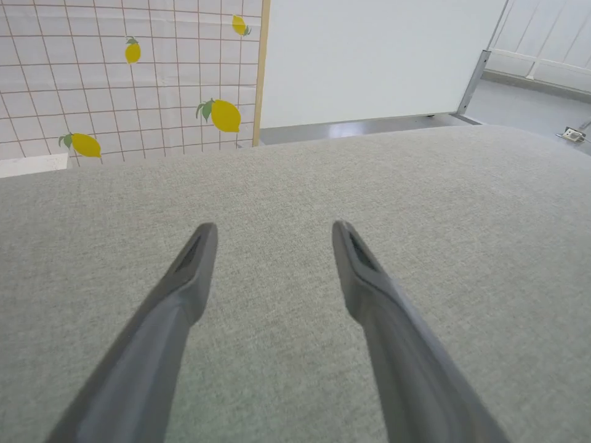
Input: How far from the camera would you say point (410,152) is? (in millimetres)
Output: 345 mm
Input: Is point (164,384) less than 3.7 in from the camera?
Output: Yes
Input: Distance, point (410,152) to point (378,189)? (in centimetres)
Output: 10.9 cm
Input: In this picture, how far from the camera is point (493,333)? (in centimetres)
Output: 16.6 cm
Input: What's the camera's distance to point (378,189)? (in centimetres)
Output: 26.5 cm
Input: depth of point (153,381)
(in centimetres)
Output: 6.1 cm
